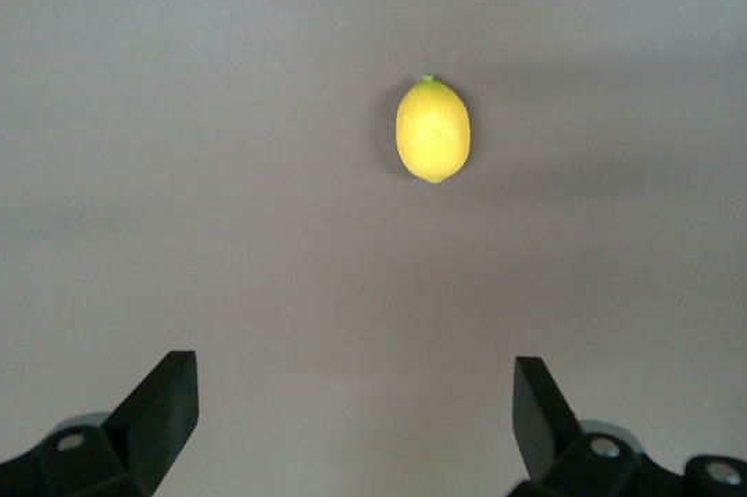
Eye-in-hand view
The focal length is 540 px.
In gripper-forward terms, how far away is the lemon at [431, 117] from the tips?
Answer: Close to 0.306 m.
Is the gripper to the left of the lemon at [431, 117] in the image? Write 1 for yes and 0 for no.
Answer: 1
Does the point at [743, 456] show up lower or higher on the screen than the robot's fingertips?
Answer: In the camera image, the point at [743, 456] appears lower than the robot's fingertips.
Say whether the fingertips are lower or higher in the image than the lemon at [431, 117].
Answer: In the image, the fingertips appear lower than the lemon at [431, 117].
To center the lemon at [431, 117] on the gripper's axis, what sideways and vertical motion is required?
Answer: The gripper should go 0.045 m right and 0.089 m up.
